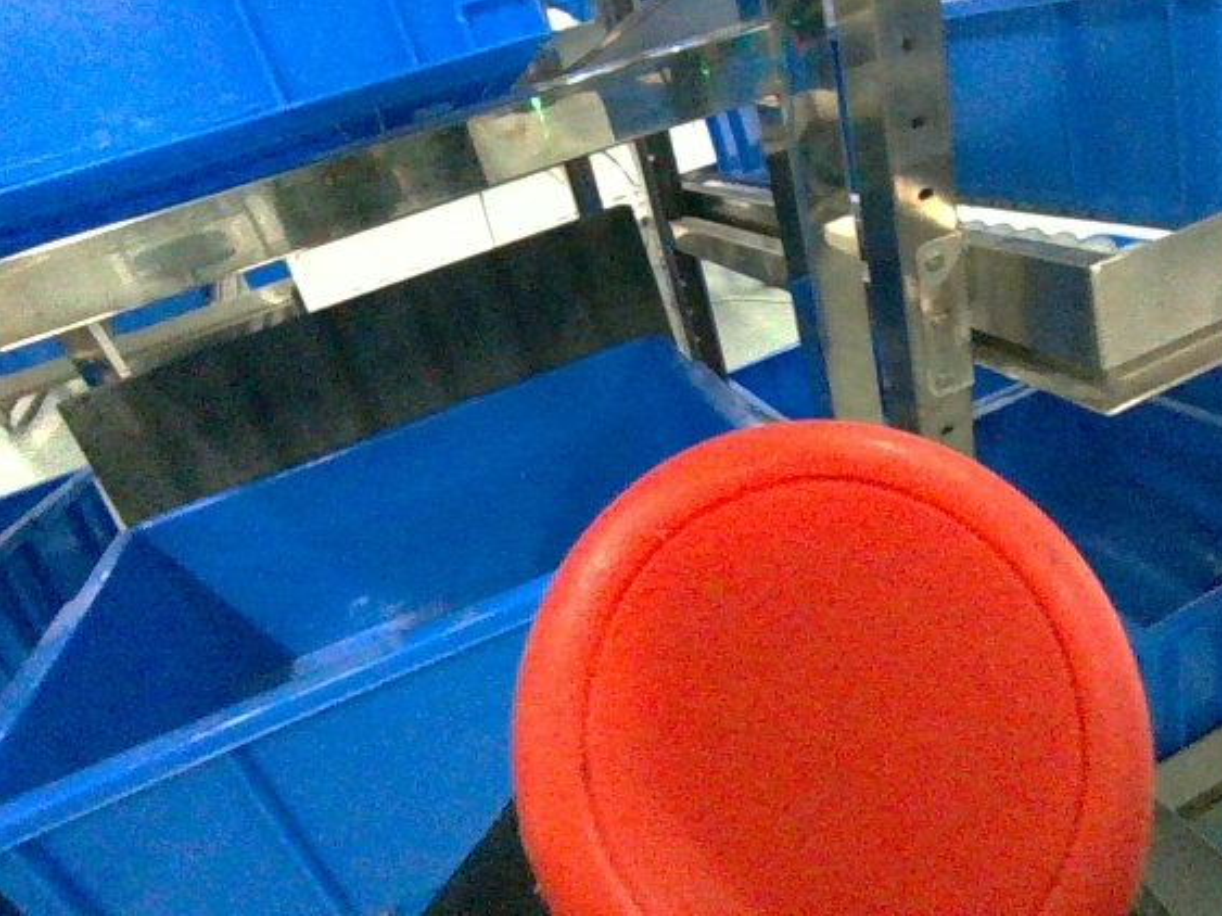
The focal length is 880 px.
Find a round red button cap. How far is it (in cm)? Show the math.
Pixel: (830, 678)
Edge pixels: (524, 668), (1136, 668)
Span in pixels = 1136 - 524 = 612 px
True span ≈ 4.6 cm
Distance from the camera = focal length × true span / span in pixels = 880 × 4.6 / 612 = 6.6 cm
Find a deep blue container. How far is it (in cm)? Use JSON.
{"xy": [57, 526], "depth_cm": 100.4}
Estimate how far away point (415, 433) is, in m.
0.72
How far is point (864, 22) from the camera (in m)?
0.54
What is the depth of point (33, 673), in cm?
51.5
